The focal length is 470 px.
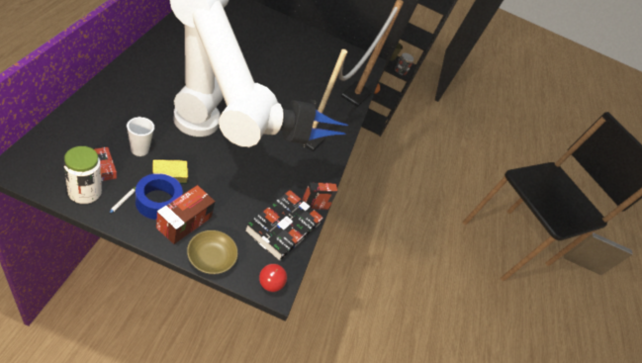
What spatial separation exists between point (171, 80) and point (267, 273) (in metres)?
0.776

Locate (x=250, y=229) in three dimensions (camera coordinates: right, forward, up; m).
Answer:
(-0.186, 1.249, -0.128)

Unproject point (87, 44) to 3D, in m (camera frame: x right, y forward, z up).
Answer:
(-0.672, 1.344, 0.396)

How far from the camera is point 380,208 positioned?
2.714 m

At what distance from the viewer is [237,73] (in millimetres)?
1107

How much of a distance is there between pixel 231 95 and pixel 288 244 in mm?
411

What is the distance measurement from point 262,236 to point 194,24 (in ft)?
1.835

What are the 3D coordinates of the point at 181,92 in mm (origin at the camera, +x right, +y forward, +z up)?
(-394, 1326, 251)

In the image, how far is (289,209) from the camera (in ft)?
4.325

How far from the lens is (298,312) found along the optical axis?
2.153m

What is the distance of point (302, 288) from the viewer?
2.235 metres

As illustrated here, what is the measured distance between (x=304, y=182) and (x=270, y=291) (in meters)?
0.395

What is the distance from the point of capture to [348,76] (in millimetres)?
1504

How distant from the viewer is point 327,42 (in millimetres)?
1975

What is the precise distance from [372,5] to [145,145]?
1083 mm

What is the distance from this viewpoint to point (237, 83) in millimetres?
1103

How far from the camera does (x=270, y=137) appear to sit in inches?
59.70

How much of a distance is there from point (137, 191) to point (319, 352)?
1.222 meters
